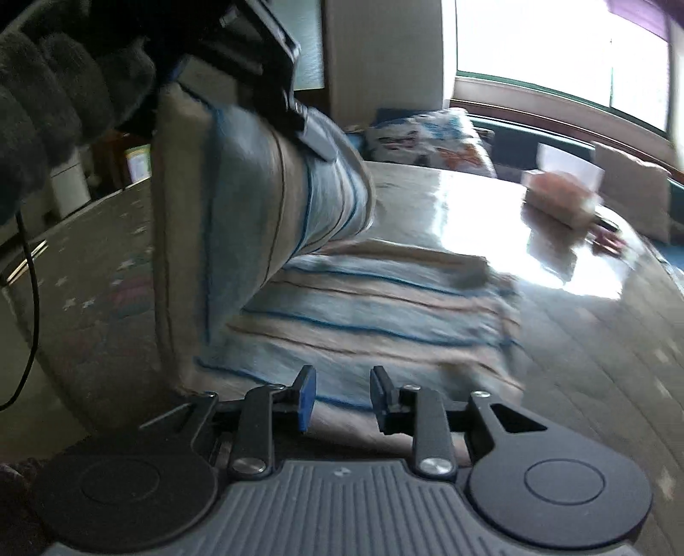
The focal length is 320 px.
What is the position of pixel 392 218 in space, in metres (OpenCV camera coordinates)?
(0.068, -0.105, 0.417)

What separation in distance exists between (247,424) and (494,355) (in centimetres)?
19.5

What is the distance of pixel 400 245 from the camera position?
1.000 feet

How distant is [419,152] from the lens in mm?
1463

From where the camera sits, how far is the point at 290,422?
8.8 cm

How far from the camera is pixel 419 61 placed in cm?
157.7

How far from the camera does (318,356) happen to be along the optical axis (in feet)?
0.719

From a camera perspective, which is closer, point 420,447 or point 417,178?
point 420,447

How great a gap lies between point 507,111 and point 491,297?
220.6 centimetres

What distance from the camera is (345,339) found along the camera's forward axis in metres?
0.232

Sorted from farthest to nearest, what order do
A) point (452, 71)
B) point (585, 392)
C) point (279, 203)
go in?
point (452, 71) > point (585, 392) > point (279, 203)

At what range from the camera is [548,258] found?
13.05 inches

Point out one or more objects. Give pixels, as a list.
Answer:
- dark fuzzy sleeve [51,99]

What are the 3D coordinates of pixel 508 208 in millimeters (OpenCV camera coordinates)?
(273, -145, 456)

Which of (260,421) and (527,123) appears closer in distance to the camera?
(260,421)

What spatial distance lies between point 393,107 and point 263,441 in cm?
218.9

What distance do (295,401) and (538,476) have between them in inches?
2.82

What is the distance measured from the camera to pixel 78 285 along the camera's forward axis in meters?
0.324
